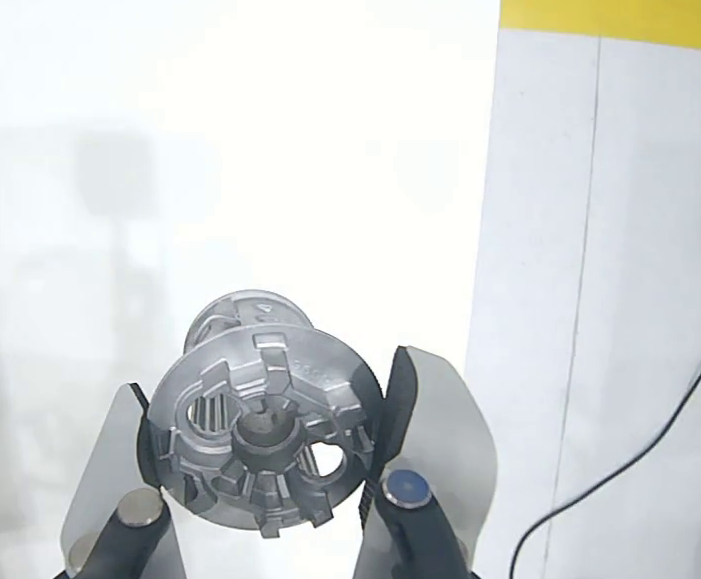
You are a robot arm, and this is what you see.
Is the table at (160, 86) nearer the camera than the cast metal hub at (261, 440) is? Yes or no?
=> No
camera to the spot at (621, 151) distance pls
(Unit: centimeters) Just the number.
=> 96.0
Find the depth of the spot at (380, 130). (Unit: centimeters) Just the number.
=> 28.4
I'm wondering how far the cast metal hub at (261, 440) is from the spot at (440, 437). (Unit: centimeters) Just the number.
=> 3.9
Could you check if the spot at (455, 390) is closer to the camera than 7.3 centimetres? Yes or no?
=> No
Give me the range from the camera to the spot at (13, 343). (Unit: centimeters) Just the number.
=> 24.5
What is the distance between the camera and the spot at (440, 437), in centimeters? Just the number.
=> 9.0
